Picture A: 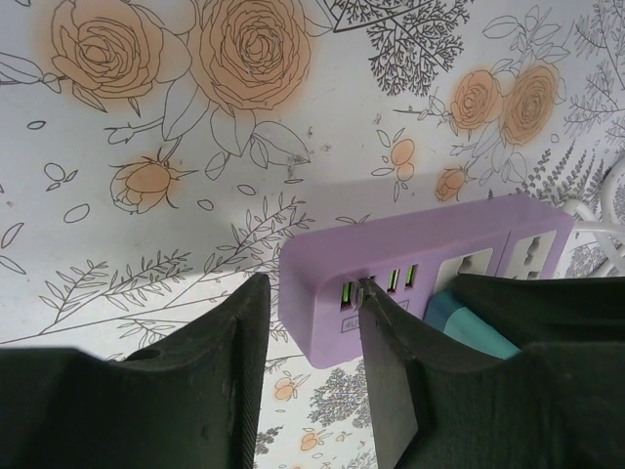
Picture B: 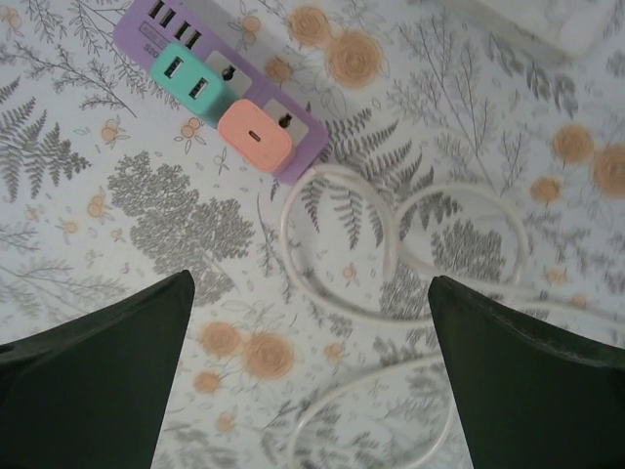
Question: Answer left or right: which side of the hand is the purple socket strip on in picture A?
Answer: right

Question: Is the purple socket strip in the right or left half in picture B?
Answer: left

